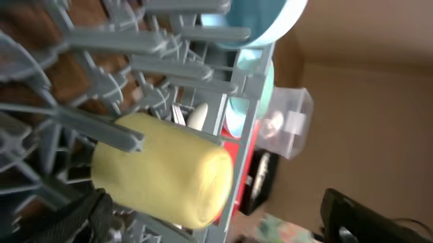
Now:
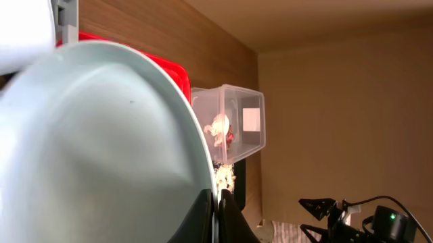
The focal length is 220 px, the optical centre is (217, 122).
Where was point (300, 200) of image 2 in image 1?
[332, 205]
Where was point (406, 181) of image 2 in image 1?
[415, 212]
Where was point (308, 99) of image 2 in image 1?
[344, 117]
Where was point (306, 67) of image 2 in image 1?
[350, 87]
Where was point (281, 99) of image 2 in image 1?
[317, 110]
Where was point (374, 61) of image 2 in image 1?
[418, 98]
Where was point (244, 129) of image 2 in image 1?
[285, 129]
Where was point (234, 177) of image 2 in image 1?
[266, 170]
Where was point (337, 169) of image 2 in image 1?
[353, 186]
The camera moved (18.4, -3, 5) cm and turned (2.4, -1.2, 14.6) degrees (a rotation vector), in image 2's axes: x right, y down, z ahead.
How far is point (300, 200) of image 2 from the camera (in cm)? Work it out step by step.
In image 1: (332, 205)
Lens distortion: small
Corrected for the turn = (332, 205) rotated by (-2.4, 1.2, -14.6) degrees = (359, 183)
Shift in x = 359 - 300 = 59 px
Pixels from centre = 359 - 217 = 142 px
Depth = (focal length * move right - pixels from centre * move ahead) / shift = (220 * 18.4 - 142 * 5) / 59 = (4048 - 710) / 59 = 3338 / 59 = 56.6 cm
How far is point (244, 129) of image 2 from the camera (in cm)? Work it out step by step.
In image 1: (285, 129)
Lens distortion: small
Corrected for the turn = (285, 129) rotated by (-2.4, 1.2, -14.6) degrees = (291, 120)
Shift in x = 291 - 244 = 47 px
Pixels from centre = 291 - 217 = 74 px
Depth = (focal length * move right - pixels from centre * move ahead) / shift = (220 * 18.4 - 74 * 5) / 47 = (4048 - 370) / 47 = 3678 / 47 = 78.3 cm
